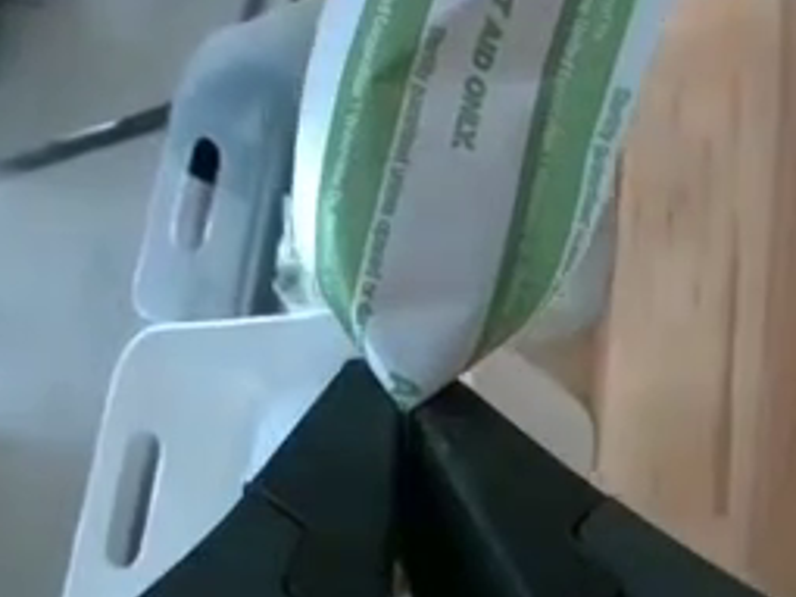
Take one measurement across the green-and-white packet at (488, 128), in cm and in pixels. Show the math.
Actual size ≈ 3.1 cm
Opposite edges: (310, 72), (613, 168)
Size in pixels = sqrt((613 - 310)^2 + (168 - 72)^2) = 318 px
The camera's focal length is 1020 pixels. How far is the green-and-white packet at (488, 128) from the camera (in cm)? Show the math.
Depth = focal length * actual size / size in pixels = 1020 * 3.1 / 318 = 9.9 cm
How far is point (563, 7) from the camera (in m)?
0.099
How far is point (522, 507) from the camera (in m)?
0.072
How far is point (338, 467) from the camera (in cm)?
7.8
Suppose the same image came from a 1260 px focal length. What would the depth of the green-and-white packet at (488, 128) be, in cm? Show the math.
Depth = focal length * actual size / size in pixels = 1260 * 3.1 / 318 = 12.3 cm
